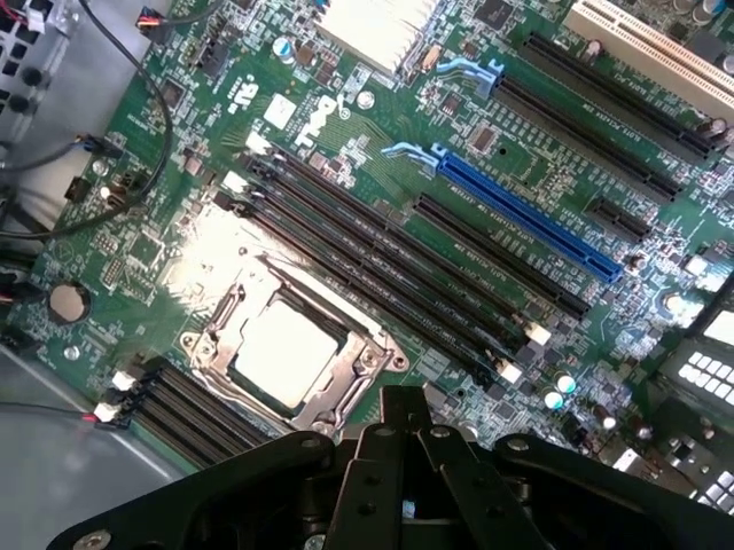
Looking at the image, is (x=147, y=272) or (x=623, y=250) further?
(x=147, y=272)

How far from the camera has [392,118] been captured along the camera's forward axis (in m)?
0.207

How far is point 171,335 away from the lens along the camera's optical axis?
23.5cm

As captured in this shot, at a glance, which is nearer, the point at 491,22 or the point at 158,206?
the point at 491,22

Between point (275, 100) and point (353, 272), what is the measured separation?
0.090 m

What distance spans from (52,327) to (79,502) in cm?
9.9

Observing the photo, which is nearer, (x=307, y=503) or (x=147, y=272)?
(x=307, y=503)

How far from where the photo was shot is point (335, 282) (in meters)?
0.216

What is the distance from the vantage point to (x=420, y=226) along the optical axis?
210 mm

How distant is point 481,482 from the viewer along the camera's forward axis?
0.085 meters

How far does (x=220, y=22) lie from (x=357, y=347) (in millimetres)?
169

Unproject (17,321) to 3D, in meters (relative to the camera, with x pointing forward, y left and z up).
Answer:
(0.249, 0.195, -0.023)

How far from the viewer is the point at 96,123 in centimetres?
24.6

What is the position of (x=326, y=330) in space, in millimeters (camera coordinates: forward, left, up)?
(216, 19, -24)

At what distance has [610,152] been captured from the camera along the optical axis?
185 millimetres

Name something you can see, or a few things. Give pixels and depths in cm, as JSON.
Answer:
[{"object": "cpu", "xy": [286, 355], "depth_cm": 21.8}]

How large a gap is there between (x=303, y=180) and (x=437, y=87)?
74mm

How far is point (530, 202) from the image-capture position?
0.661ft
